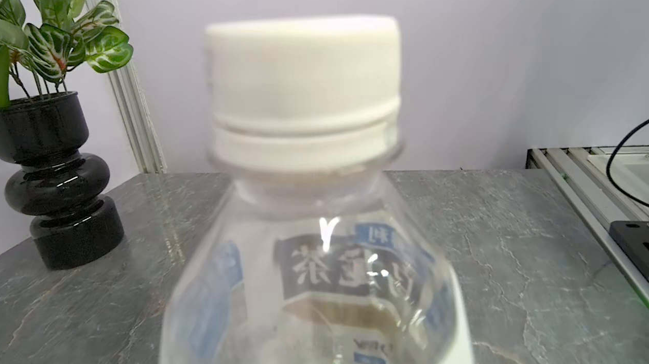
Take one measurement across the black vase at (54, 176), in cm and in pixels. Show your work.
Real span ~ 18.0 cm
Endpoints: (29, 99), (83, 263)
Span in pixels = sqrt((83 - 29)**2 + (263 - 99)**2) = 173 px
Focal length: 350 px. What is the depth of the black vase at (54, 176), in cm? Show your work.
Depth = focal length * real span / span in pixels = 350 * 18.0 / 173 = 36.4 cm
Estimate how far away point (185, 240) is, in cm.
42.9
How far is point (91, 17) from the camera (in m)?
0.364
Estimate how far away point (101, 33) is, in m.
0.377
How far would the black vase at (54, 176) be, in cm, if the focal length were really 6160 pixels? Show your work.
Depth = focal length * real span / span in pixels = 6160 * 18.0 / 173 = 640.9 cm
